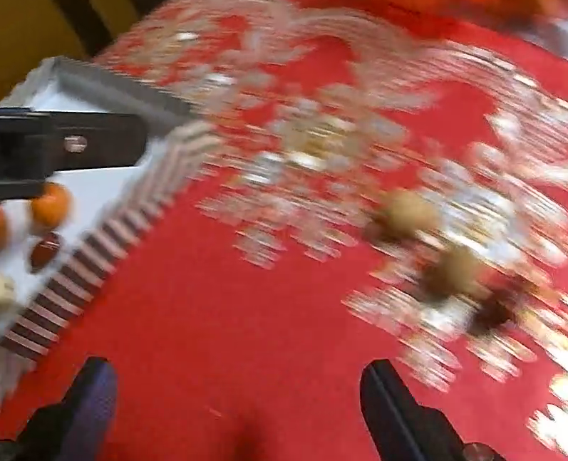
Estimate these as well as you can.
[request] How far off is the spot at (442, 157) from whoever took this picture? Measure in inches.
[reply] That's 9.3 inches.
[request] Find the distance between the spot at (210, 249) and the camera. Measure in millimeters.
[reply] The depth is 238 millimeters.
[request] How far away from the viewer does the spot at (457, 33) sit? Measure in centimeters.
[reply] 29.0 centimeters, roughly.
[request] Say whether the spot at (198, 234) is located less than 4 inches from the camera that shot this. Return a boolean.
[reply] false
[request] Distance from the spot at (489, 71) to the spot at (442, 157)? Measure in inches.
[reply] Close to 3.5 inches.
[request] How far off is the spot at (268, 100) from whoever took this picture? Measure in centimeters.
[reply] The depth is 29.1 centimeters.
